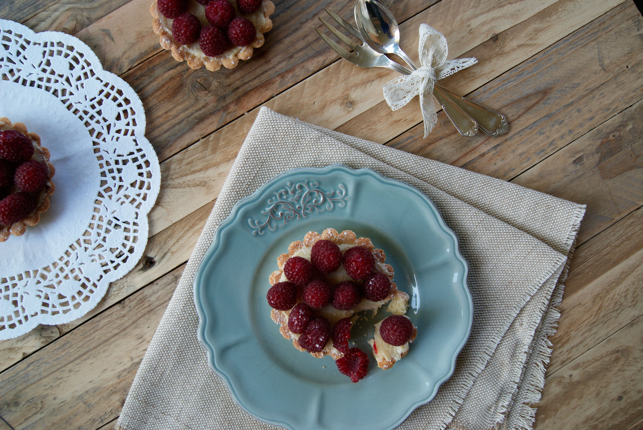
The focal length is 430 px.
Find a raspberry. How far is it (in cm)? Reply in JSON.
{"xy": [353, 364], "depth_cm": 30.6}
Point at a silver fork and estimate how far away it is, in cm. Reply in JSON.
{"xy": [441, 94], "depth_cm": 33.6}
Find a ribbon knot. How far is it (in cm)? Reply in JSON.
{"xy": [425, 75], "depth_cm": 33.2}
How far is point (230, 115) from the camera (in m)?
0.355
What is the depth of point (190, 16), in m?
0.322
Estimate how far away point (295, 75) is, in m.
0.354
